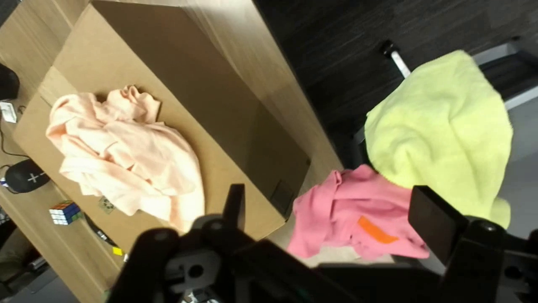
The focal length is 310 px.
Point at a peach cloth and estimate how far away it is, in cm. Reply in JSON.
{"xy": [131, 160], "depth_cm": 46.5}
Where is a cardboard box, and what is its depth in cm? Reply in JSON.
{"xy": [137, 44], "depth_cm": 49.1}
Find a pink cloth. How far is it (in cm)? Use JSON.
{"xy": [355, 194], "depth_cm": 34.0}
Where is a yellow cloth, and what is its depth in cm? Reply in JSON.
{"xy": [438, 127], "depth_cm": 31.5}
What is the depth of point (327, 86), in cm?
146.1
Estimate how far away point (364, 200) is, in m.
0.341
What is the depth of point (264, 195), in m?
0.509
